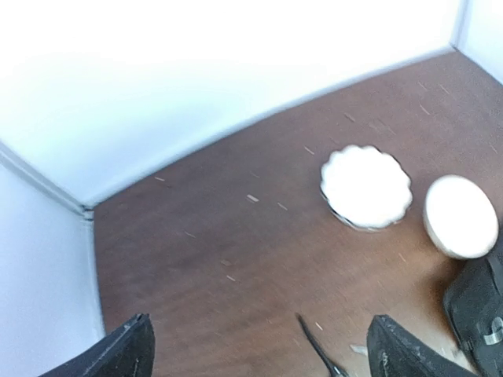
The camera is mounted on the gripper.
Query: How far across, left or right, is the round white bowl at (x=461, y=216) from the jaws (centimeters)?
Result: right: 28.5 cm
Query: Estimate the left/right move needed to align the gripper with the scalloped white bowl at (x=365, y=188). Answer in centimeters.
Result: right: 16.3 cm
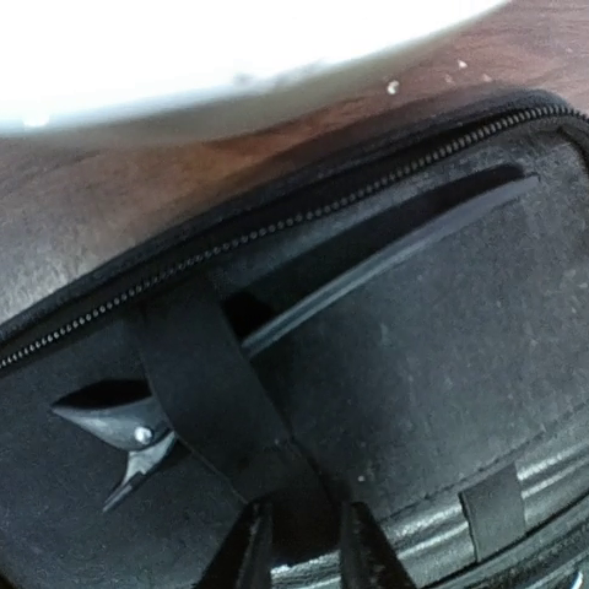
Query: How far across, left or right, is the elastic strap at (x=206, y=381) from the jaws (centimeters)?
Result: left: 2.1 cm
